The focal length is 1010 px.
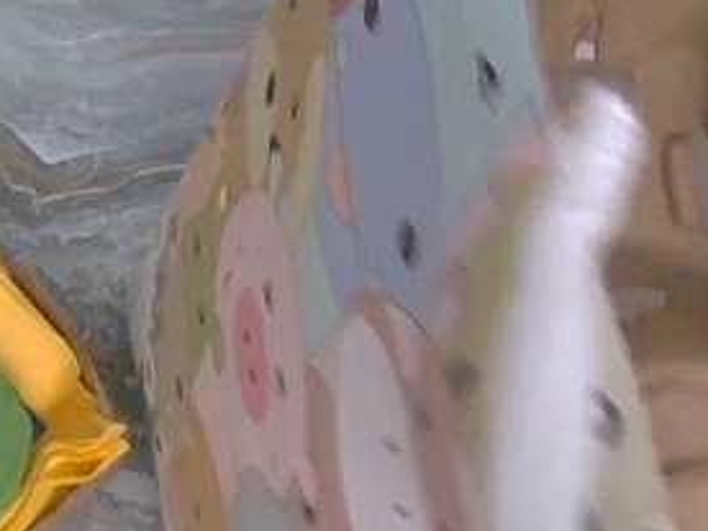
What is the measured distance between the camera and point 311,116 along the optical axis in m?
0.184

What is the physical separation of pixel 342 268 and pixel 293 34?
4.9 centimetres

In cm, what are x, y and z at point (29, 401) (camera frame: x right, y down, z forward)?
(-9.0, 3.9, 30.0)

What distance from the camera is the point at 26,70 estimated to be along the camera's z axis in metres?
0.386

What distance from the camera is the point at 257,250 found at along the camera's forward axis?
8.42 inches

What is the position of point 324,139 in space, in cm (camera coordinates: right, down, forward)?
(-0.4, -2.1, 17.9)

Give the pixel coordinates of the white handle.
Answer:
(555,442)

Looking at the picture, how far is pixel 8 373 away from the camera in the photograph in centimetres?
29.9

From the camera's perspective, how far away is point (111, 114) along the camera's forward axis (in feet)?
1.279

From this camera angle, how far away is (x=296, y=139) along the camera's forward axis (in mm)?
192

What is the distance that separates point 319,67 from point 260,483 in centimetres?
9.2

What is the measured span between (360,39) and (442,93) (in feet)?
0.104

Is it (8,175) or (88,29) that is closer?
(8,175)

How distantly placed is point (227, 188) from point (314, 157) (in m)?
0.056

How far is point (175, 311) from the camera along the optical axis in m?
0.280

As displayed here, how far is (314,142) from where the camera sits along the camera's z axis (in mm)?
183
